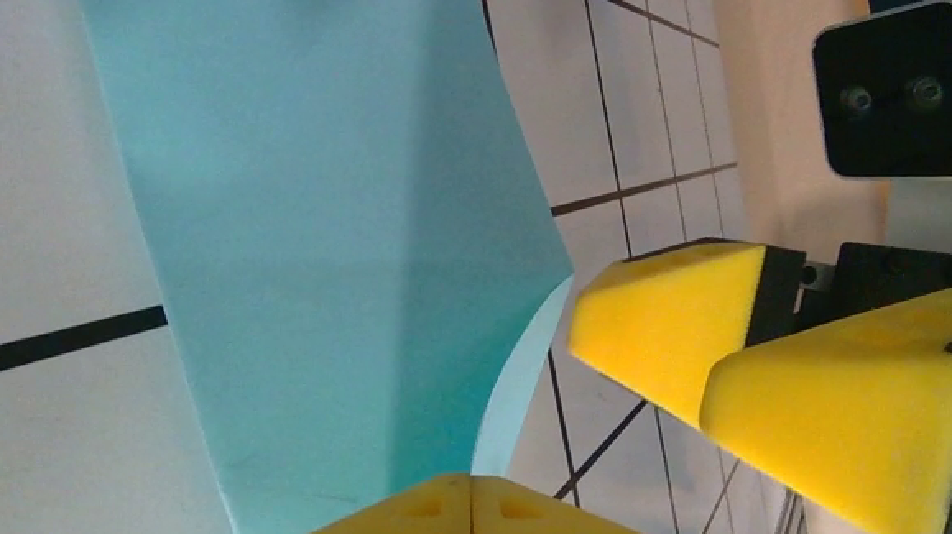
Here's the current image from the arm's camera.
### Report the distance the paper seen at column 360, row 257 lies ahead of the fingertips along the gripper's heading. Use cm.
6.5 cm

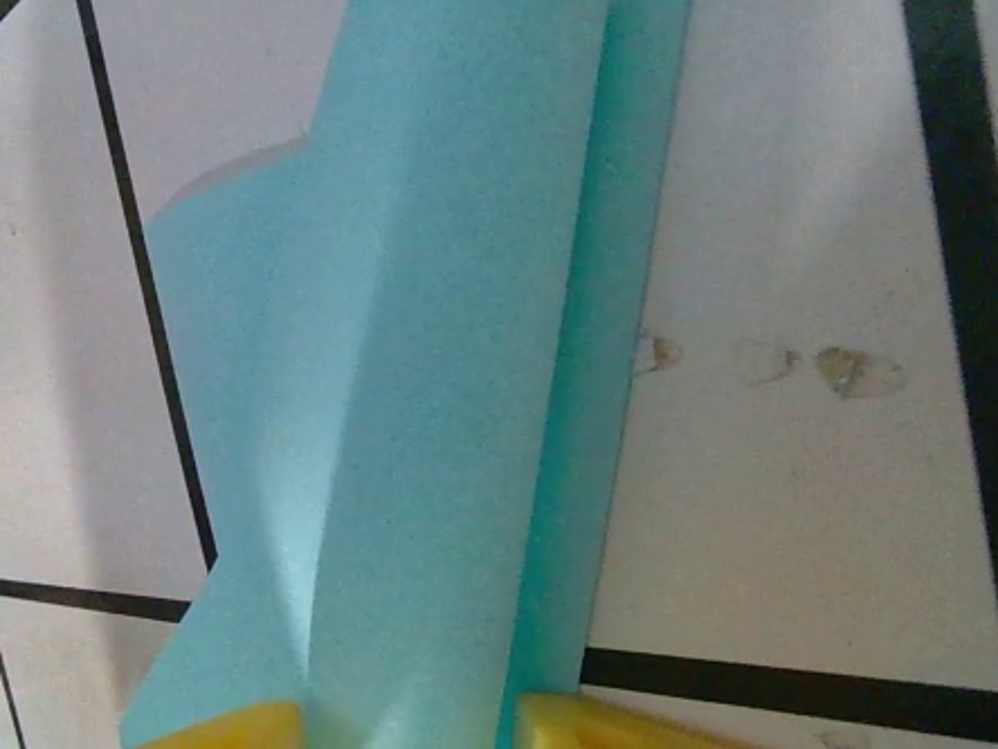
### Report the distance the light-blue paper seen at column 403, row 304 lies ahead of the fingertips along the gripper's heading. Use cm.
0.7 cm

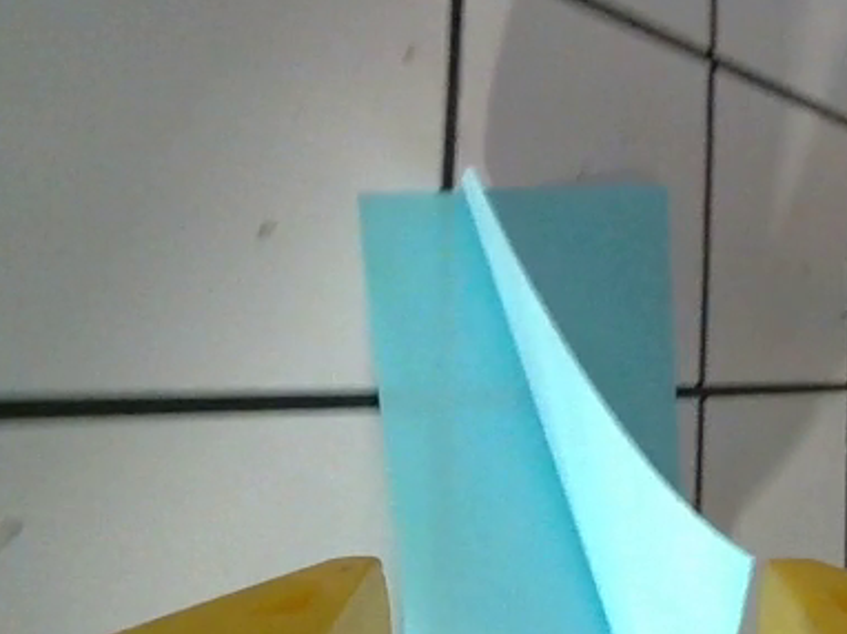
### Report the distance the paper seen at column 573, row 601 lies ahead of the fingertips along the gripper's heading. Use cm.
8.9 cm

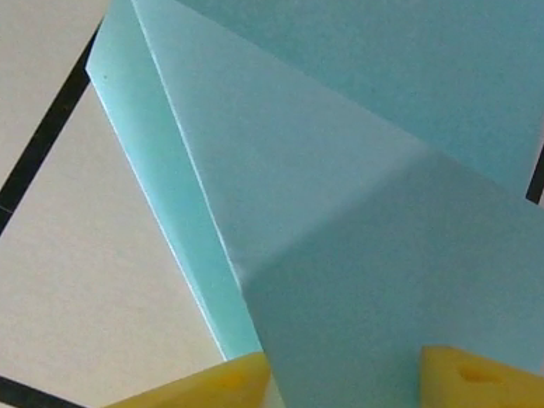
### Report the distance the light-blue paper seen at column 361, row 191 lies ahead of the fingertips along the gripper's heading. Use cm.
0.7 cm

